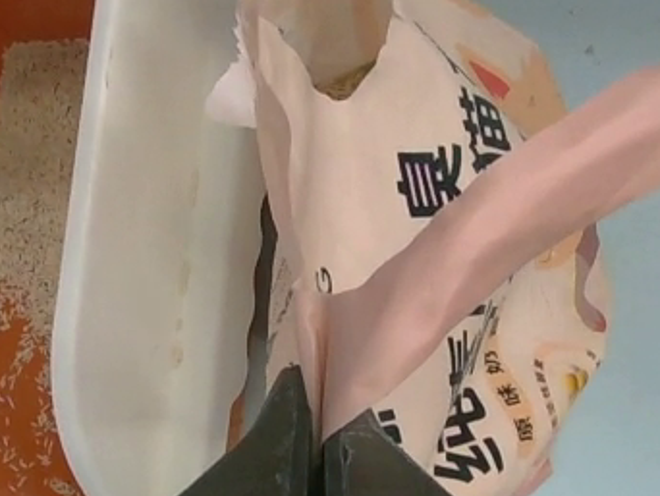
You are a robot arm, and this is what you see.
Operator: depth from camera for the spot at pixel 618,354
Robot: 0.367 m
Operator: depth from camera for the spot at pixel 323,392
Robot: 0.118 m
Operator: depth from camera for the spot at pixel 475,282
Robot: 0.112 m
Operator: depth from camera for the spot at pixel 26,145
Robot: 0.507 m
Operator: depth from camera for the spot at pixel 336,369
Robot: 0.112 m
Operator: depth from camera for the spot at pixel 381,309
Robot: 0.110 m
